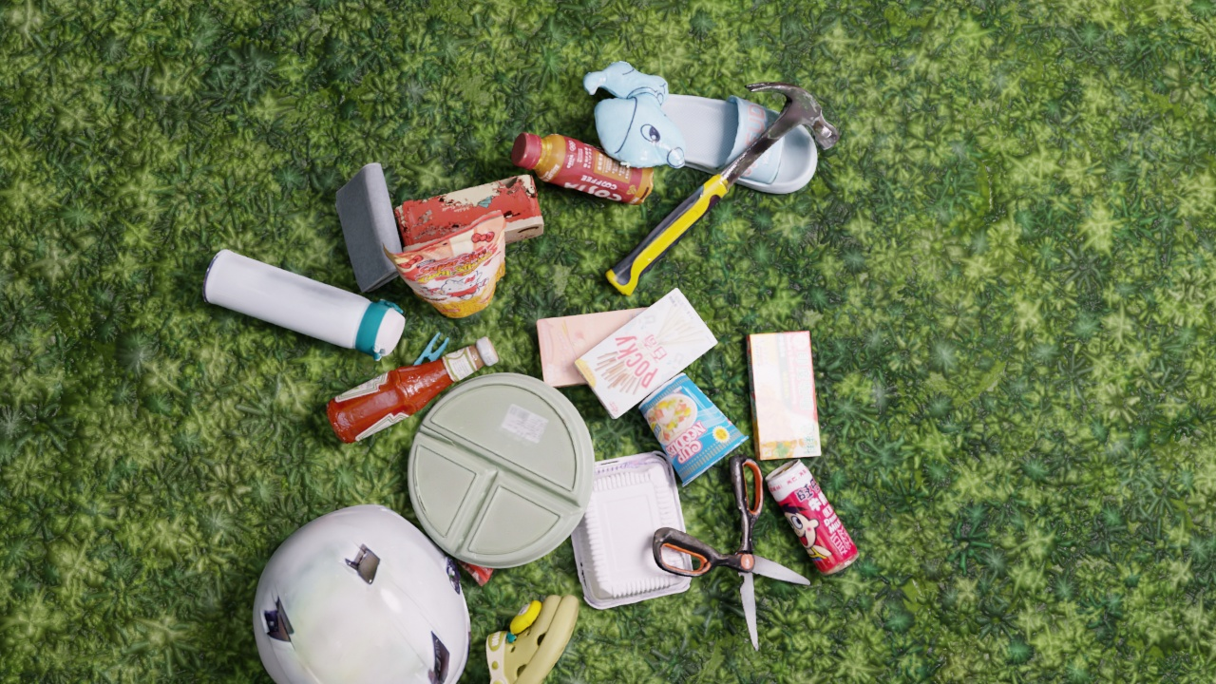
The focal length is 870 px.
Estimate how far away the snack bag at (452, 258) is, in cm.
98.0
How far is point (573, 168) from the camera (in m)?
1.014
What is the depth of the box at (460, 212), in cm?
104.6
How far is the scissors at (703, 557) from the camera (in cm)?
102.7
